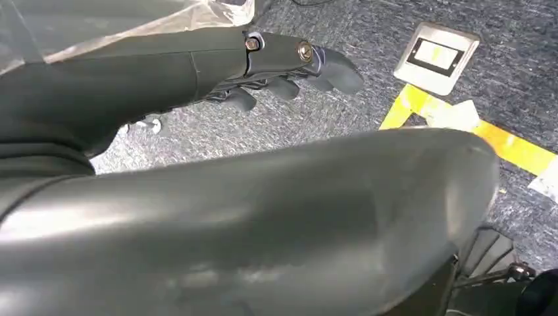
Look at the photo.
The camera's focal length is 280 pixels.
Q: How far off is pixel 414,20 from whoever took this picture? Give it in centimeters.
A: About 57.5 cm from the camera.
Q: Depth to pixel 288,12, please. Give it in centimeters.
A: Close to 72.4 cm.
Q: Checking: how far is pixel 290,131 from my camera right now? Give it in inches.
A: 28.6 in, roughly.
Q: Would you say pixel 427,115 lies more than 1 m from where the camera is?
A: Nope
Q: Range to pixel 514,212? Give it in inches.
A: Depth: 19.8 in.
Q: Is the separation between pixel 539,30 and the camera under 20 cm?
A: Nope
